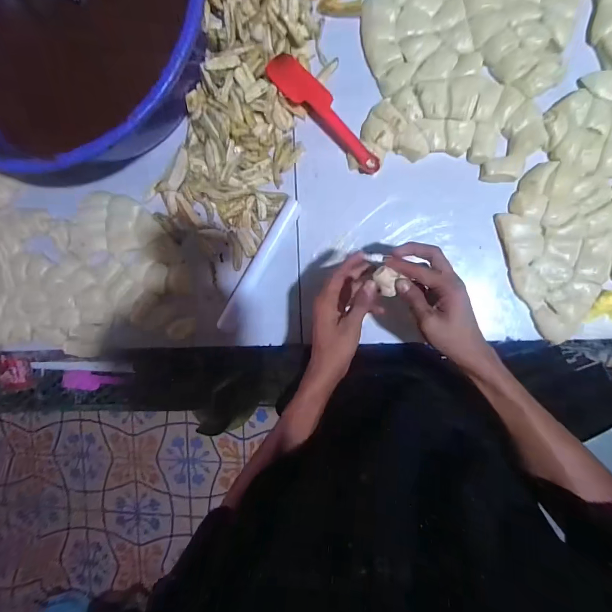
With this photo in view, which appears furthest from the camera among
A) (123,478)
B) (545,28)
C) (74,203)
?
(123,478)

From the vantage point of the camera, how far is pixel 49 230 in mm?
558

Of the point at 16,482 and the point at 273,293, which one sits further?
the point at 16,482

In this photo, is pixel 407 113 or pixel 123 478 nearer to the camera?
pixel 407 113

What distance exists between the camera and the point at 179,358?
0.786 metres

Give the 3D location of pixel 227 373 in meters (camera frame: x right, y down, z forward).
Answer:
(-0.199, 0.170, 0.909)

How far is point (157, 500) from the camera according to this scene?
165.9 centimetres

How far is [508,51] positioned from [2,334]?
85.4cm

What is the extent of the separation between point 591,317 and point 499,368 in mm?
211

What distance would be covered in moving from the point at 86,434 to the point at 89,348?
1.366m

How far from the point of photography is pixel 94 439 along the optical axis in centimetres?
165.1

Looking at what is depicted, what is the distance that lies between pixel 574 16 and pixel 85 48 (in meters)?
0.691

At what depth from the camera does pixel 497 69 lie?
47.3 cm

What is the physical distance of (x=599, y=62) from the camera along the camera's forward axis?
0.467m

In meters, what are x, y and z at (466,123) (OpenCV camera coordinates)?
(0.214, -0.244, 0.481)

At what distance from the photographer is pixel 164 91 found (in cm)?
39.7

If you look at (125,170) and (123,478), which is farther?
(123,478)

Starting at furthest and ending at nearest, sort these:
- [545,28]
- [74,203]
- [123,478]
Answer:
[123,478]
[74,203]
[545,28]

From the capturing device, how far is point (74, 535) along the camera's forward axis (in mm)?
1770

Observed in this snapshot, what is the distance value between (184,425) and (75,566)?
1003 millimetres

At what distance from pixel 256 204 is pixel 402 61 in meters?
0.277

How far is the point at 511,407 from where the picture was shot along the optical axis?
37.1 cm

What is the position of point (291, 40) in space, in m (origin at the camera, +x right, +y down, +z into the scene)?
(-0.021, -0.368, 0.500)
